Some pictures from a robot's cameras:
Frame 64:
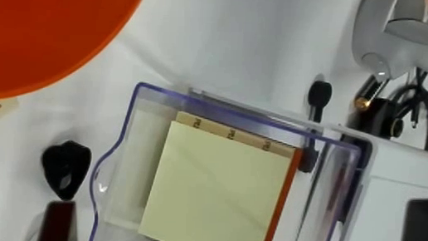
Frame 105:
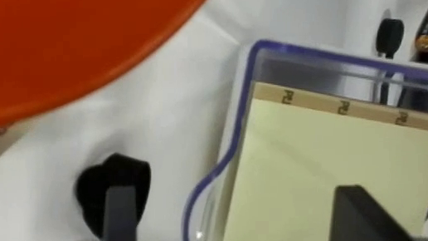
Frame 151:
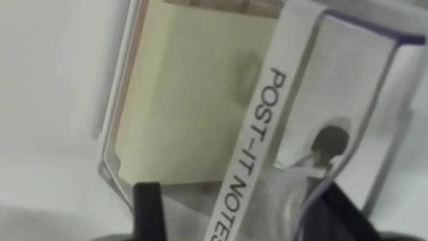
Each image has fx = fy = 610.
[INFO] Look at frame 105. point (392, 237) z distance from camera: 14.1 centimeters.
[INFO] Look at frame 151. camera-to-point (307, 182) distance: 17.0 centimeters.
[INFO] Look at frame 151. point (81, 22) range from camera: 26.7 centimeters.
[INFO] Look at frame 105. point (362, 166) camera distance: 25.4 centimeters.
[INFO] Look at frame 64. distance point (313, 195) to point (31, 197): 16.5 centimeters.
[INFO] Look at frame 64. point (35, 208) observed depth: 34.3 centimeters.
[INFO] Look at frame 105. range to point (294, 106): 25.3 centimeters.
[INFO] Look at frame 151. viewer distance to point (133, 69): 26.9 centimeters.
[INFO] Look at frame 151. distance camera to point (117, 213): 33.0 centimeters.
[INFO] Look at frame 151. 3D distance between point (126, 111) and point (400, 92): 14.3 centimeters.
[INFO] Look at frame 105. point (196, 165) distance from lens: 27.2 centimeters.
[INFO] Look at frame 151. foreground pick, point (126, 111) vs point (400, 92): Point (400, 92).
